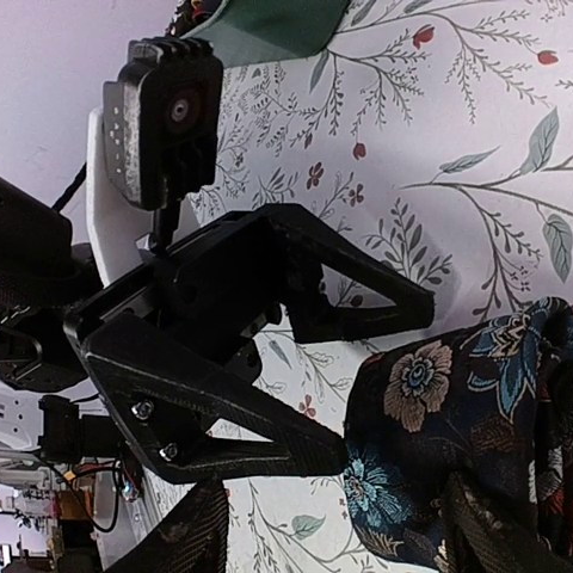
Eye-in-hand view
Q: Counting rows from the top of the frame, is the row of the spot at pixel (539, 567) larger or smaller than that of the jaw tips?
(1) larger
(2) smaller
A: (1)
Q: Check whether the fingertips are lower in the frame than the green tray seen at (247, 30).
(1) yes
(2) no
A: (1)
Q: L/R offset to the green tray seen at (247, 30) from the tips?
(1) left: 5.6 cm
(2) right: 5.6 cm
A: (1)
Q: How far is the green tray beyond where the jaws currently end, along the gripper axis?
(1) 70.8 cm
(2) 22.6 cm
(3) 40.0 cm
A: (2)
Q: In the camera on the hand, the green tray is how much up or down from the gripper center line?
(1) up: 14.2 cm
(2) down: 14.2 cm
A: (1)
